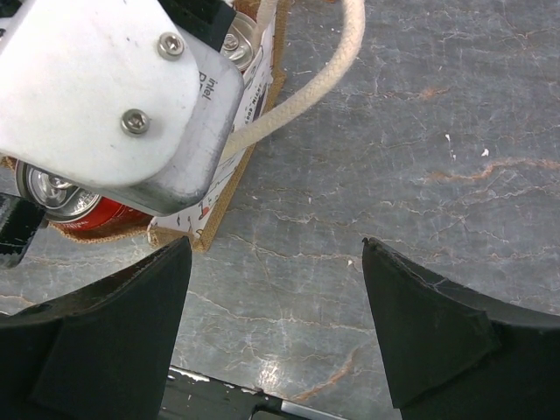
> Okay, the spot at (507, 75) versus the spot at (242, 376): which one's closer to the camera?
spot at (242, 376)
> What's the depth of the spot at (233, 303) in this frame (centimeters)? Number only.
35.2
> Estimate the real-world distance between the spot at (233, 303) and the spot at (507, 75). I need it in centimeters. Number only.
41.7
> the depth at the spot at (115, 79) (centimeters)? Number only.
8.7
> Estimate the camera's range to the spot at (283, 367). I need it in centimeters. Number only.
34.6
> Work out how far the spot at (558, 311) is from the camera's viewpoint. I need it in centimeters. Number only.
37.1
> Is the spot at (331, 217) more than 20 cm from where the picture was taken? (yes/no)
Yes.
